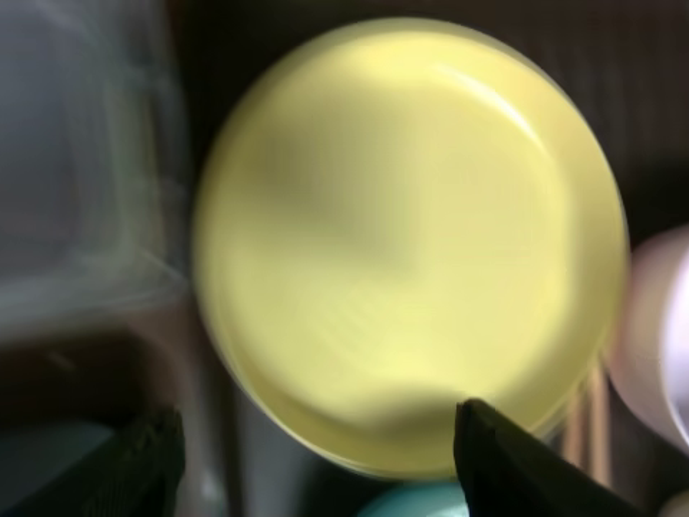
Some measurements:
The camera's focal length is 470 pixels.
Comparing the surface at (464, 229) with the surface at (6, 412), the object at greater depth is the surface at (464, 229).
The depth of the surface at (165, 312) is 18.9 centimeters.
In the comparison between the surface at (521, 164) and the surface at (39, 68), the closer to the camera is the surface at (39, 68).
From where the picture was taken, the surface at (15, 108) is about 17.5 centimeters away.
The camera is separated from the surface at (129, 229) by 18.3 centimeters.
